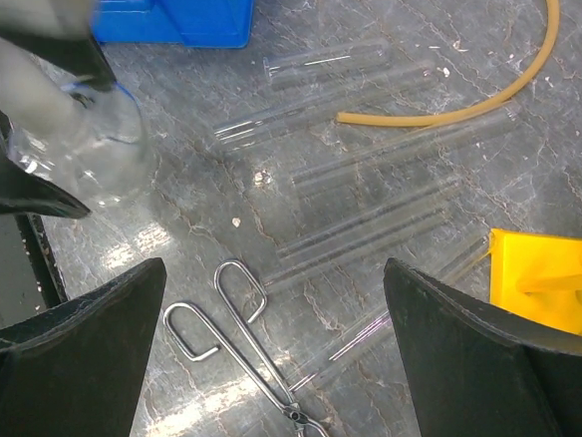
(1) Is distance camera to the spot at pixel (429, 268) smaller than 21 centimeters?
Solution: No
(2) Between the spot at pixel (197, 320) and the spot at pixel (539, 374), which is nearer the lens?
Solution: The spot at pixel (539, 374)
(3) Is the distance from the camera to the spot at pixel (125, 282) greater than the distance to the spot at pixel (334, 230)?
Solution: No
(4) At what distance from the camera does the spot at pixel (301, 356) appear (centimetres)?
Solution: About 28.2 centimeters
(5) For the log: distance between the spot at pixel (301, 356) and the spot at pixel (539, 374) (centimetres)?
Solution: About 23.3 centimeters
